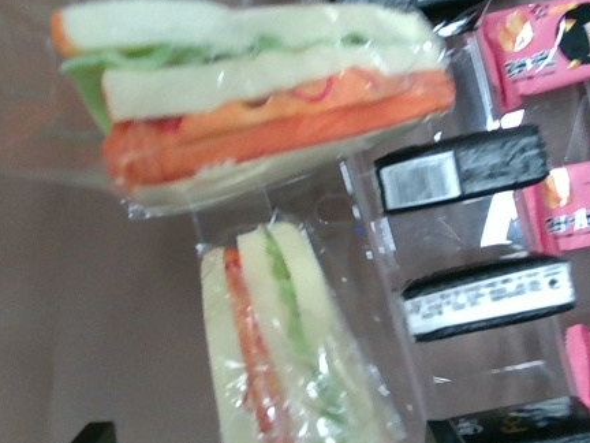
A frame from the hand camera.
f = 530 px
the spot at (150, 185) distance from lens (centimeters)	14.6
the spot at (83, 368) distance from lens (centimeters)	41.7
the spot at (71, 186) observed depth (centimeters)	41.6
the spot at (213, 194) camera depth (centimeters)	18.3
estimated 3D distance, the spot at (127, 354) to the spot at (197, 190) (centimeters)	28.8
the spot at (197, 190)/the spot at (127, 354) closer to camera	spot at (197, 190)
